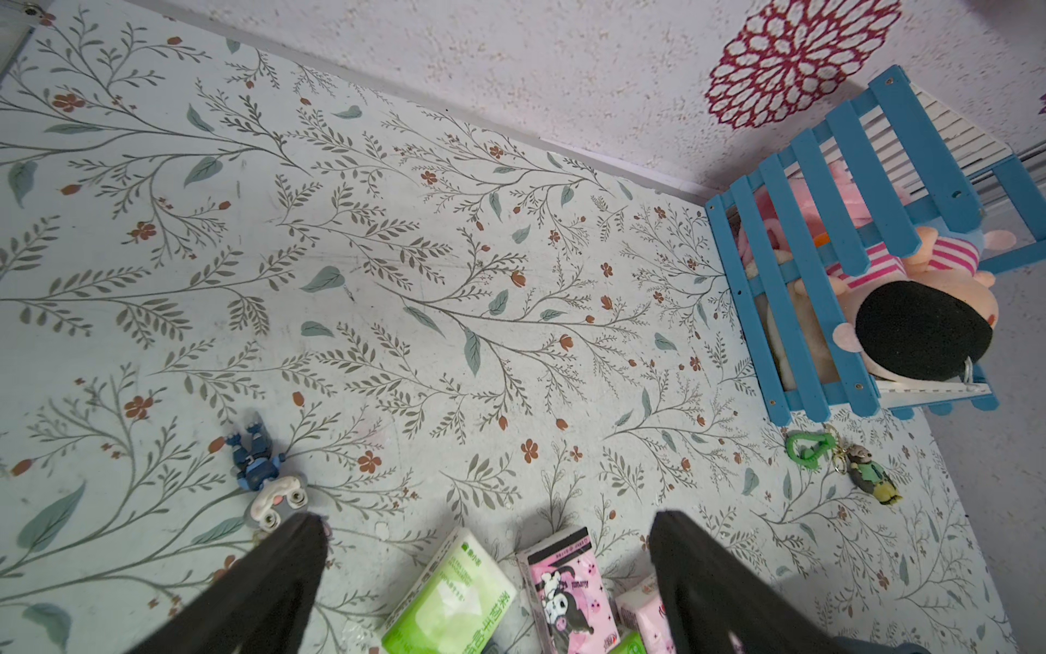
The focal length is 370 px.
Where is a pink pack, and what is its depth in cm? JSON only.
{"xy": [557, 564], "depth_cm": 26.3}
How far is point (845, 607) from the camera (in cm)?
38.6
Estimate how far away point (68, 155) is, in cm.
25.5
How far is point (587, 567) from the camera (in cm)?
27.1
